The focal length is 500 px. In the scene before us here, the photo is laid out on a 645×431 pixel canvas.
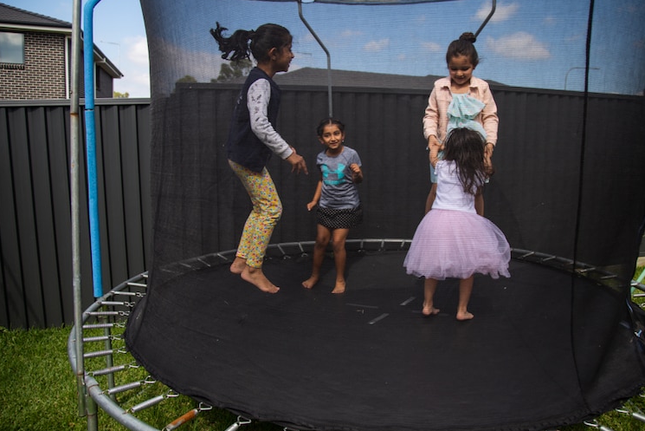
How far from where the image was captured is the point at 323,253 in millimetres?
2217

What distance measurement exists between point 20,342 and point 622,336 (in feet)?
10.2

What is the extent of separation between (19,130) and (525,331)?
2.91m

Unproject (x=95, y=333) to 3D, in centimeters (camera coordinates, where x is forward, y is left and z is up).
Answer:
(296, 132, -69)

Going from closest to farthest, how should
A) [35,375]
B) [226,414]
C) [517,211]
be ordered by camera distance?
[517,211] → [226,414] → [35,375]

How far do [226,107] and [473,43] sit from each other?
84 centimetres

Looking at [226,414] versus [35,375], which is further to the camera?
[35,375]

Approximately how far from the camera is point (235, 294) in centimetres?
188

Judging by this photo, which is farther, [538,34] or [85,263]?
[85,263]

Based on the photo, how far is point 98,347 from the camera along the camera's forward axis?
297 cm

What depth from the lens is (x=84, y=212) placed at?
3.17 m

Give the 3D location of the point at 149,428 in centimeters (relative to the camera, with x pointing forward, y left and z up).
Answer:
(133, 45, -56)

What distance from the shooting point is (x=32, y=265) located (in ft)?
10.3

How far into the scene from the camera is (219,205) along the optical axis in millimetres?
1897

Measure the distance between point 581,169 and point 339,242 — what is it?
1049 millimetres

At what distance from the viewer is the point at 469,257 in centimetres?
172

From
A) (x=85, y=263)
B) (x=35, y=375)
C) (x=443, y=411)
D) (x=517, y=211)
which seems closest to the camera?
(x=443, y=411)

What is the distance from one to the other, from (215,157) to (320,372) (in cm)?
84

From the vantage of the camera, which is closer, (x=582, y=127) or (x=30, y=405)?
(x=582, y=127)

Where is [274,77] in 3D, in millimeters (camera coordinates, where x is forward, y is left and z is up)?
(1723, 166, 474)

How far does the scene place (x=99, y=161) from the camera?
10.3ft

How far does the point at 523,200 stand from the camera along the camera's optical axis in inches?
63.1

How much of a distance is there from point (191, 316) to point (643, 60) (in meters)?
1.69
